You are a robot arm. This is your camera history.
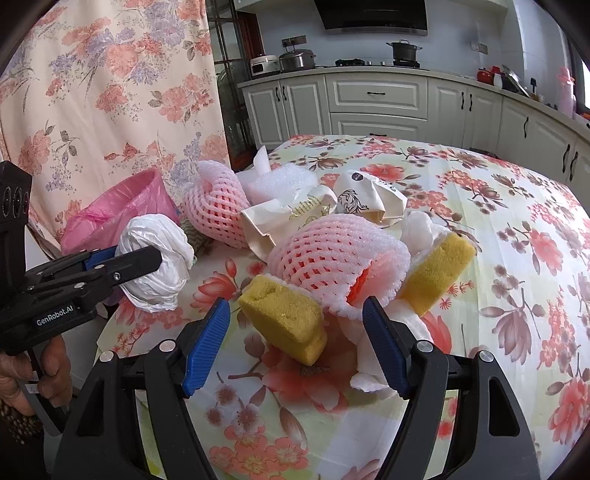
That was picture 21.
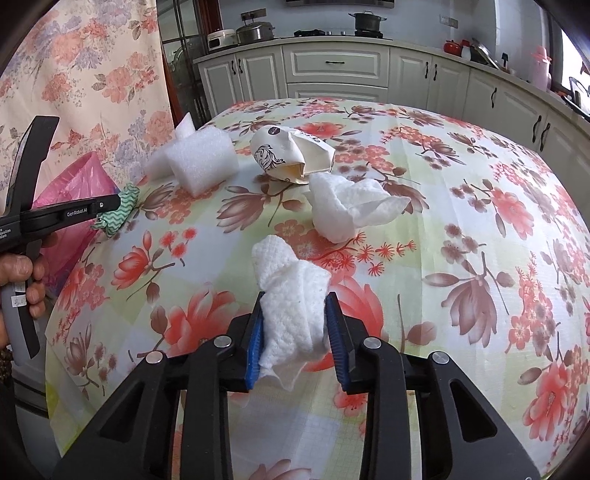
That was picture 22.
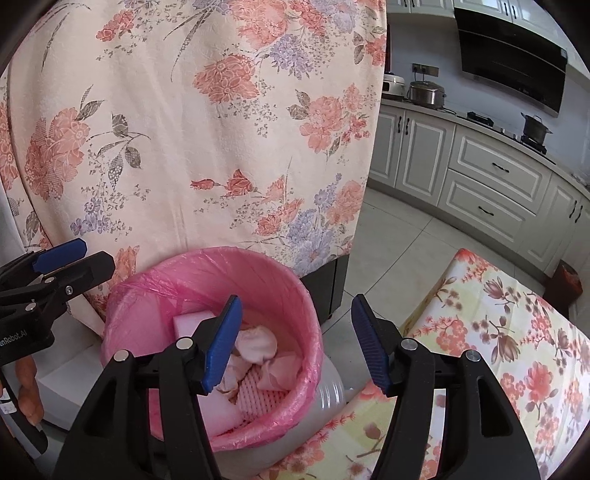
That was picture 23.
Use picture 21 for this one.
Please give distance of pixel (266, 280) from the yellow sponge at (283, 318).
Around 28 mm, point to point.
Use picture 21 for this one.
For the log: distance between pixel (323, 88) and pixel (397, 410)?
Just about 1813 mm.
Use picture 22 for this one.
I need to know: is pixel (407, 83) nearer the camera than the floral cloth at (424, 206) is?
Nope
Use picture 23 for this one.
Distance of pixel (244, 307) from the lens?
Estimated at 350 mm.
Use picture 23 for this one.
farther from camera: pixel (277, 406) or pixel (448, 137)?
Farther: pixel (448, 137)
